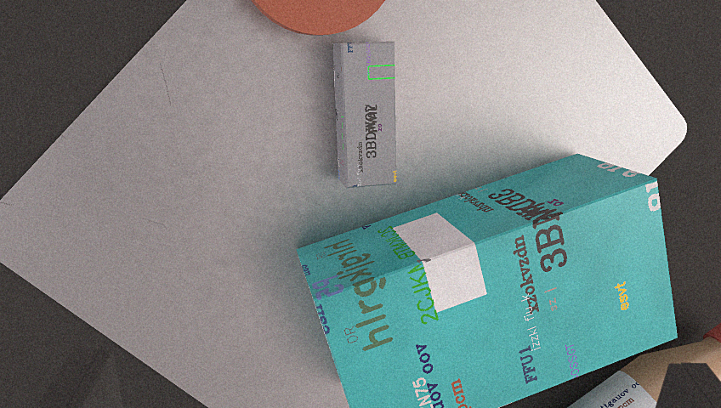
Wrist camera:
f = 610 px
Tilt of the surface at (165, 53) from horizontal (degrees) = 0 deg
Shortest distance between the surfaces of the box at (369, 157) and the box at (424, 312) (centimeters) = 2cm
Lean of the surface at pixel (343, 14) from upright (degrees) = 90 deg
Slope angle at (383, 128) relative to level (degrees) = 0 deg
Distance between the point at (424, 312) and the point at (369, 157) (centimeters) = 8cm
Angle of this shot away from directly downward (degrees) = 19 deg
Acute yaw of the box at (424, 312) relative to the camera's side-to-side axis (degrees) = 16 deg
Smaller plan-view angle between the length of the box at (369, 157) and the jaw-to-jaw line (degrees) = 86 deg
